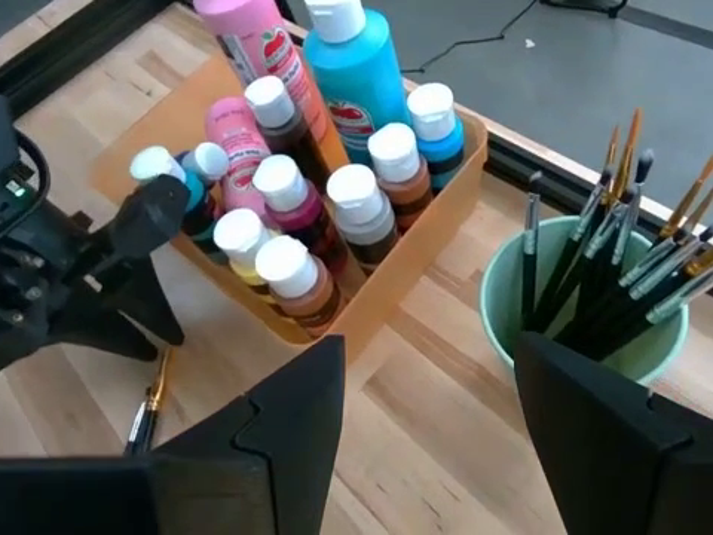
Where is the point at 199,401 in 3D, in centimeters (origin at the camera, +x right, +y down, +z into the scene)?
(-10.6, 9.2, 33.6)

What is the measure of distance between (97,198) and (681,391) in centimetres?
48.8

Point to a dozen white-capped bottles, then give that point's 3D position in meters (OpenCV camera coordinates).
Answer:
[348,201], at (-0.004, -0.035, 0.258)

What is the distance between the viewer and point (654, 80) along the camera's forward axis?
1.355 metres

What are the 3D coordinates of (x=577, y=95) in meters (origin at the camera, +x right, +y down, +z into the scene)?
(0.667, -0.518, 1.399)

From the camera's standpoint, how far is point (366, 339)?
31.7 centimetres

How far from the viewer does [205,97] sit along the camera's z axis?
1.362ft

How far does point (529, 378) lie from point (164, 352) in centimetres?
32.3

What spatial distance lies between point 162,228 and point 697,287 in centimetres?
26.5

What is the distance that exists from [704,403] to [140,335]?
0.368 meters

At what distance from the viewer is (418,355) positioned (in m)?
0.310

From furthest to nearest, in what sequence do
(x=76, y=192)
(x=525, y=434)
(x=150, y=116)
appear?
1. (x=76, y=192)
2. (x=150, y=116)
3. (x=525, y=434)

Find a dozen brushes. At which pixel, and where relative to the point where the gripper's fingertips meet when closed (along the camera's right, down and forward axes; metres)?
(645, 265), offset (0.101, -0.019, 0.082)

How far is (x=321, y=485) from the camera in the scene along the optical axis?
85 mm

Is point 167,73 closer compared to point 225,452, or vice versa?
point 225,452

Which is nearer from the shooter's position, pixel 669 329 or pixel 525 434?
pixel 669 329

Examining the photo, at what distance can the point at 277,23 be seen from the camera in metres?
0.321

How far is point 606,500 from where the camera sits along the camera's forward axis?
0.222ft

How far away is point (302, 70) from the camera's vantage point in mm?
378
